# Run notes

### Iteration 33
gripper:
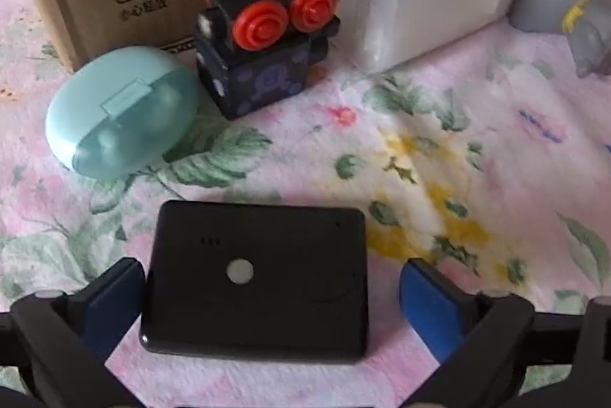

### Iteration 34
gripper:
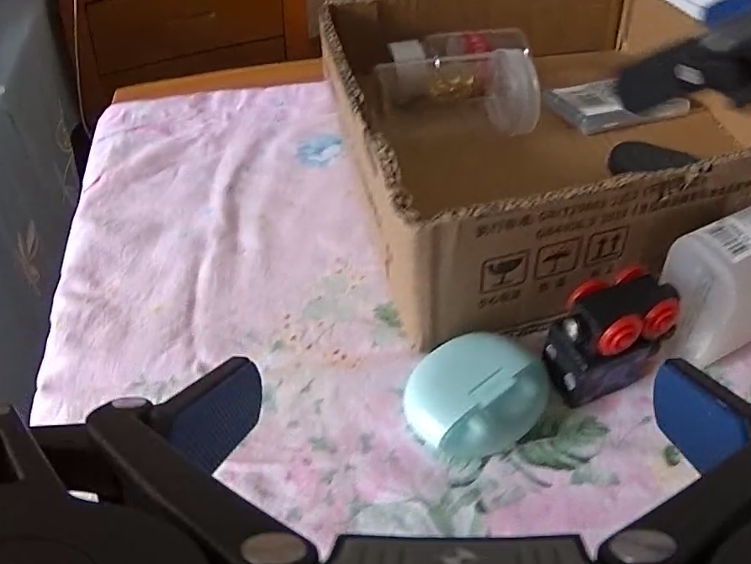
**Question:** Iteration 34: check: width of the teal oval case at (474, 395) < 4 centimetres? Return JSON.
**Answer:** {"result": false}

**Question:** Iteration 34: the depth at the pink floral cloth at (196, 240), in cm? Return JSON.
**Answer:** {"result_cm": 31.5}

